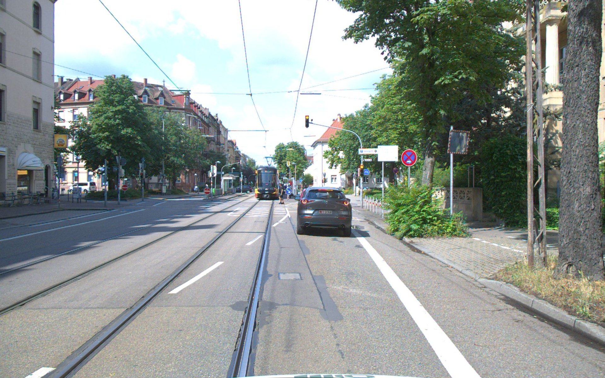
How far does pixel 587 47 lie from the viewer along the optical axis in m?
7.67

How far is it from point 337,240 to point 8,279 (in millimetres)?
8809

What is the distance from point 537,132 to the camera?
8.77 metres

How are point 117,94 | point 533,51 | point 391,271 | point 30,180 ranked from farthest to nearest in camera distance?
point 117,94 > point 30,180 > point 391,271 > point 533,51

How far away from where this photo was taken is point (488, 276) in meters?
9.16

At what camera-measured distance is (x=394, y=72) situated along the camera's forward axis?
17.4 metres

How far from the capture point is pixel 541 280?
7703 mm

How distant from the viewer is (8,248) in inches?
511

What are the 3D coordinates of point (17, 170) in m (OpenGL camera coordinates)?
(-19.52, 1.00, -34.21)

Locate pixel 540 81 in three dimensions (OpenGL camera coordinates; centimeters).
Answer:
(405, 172, -883)

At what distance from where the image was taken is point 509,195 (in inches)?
730

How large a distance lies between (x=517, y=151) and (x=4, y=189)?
101ft

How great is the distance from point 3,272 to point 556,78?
23352mm

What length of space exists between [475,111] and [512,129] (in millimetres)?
1898

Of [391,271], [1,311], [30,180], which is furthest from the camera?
[30,180]

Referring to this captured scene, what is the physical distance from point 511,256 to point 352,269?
424 centimetres

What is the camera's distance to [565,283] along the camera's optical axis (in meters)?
7.38

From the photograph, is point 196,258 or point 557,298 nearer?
point 557,298

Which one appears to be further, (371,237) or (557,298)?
(371,237)

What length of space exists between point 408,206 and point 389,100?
29156 millimetres

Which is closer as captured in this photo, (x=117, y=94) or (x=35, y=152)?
(x=35, y=152)

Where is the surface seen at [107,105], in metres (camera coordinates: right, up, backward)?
(-22.63, 8.62, -57.50)

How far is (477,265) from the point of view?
10451 millimetres
